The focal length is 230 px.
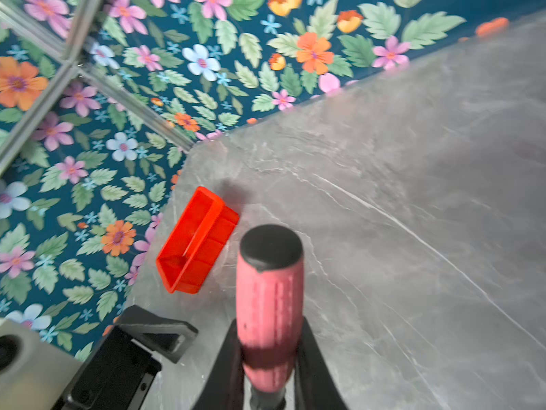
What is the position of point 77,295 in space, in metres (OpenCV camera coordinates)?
(-0.575, 0.246, 0.641)

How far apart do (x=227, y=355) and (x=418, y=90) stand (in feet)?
1.42

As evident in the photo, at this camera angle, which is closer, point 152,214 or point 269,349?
point 269,349

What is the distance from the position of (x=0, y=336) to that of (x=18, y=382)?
0.104 feet

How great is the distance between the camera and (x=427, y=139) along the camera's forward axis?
327mm

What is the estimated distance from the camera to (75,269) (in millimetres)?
639

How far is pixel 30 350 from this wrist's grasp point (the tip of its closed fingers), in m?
0.18

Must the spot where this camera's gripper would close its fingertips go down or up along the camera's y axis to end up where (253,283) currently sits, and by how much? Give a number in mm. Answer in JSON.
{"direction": "up", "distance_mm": 30}

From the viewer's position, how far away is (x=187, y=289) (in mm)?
470

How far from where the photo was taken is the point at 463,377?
218 millimetres

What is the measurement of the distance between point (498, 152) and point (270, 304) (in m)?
0.34

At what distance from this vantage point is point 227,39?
47.6 centimetres

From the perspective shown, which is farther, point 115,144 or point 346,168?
point 115,144

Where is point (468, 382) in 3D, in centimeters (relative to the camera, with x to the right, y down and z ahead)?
(17.0, 14.5, 21.5)

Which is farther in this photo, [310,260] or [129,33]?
[129,33]

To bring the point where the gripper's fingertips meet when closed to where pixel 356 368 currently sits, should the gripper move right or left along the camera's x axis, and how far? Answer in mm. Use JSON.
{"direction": "right", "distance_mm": 97}

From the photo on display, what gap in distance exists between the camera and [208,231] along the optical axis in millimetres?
463

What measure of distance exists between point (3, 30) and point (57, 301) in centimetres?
65.9

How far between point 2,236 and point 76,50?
0.48 m

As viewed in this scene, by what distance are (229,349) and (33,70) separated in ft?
2.86

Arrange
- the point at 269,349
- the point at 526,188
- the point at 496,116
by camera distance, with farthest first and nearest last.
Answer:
the point at 496,116, the point at 526,188, the point at 269,349

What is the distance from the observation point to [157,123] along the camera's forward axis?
0.80m

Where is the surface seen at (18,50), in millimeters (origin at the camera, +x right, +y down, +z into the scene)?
(-650, -367, 536)

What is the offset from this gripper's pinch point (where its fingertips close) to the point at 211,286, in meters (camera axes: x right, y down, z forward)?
(-0.123, 0.108, 0.372)

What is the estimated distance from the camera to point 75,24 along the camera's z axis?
1.651ft

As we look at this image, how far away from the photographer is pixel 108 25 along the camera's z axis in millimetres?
521

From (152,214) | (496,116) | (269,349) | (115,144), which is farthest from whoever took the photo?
(152,214)
